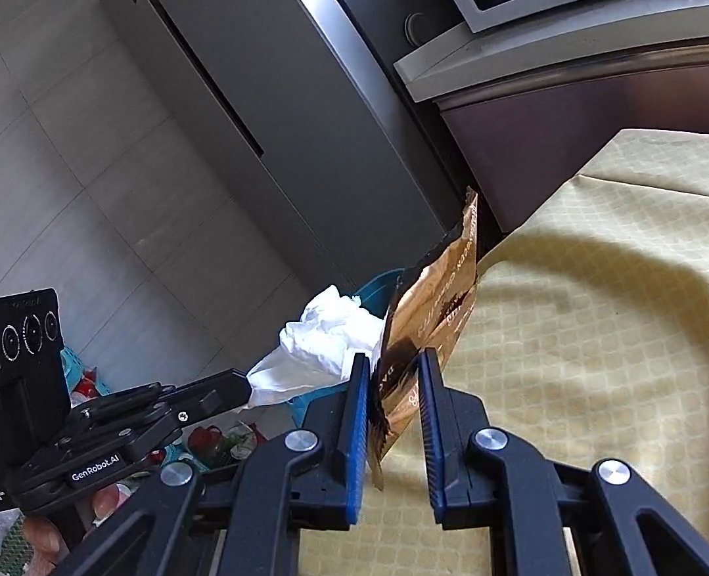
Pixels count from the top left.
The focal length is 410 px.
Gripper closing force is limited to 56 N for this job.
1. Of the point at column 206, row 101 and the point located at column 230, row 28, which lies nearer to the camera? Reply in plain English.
The point located at column 230, row 28, I think.
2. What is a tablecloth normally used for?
It is used to cover and protect a table.
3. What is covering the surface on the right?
a yellow patterned cloth
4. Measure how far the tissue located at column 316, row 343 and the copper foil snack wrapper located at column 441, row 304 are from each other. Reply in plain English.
92 mm
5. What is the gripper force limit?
56 N
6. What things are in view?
A crumpled white tissue, a torn copper-coloured wrapper, black grippers, a hand, a yellow patterned cloth, a grey cabinet-like unit and a tiled floor are in view.
